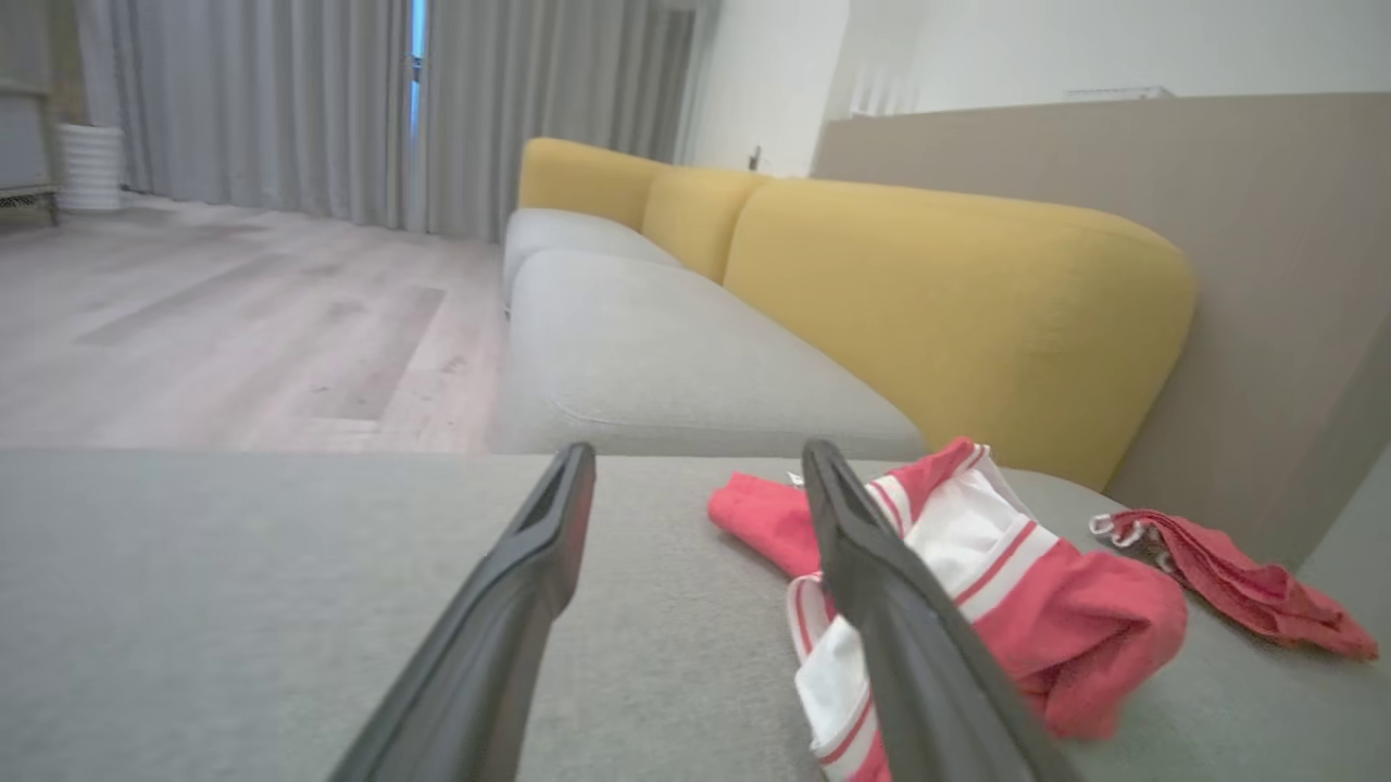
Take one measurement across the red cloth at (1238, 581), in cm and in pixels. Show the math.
Physical span ≈ 4.3 cm
Edges: (1220, 611), (1252, 561)
Apparent span = √((1252 − 1220)² + (611 − 561)²) = 59 px
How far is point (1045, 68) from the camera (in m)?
1.286
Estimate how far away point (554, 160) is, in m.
2.505
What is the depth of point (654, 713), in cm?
21.9
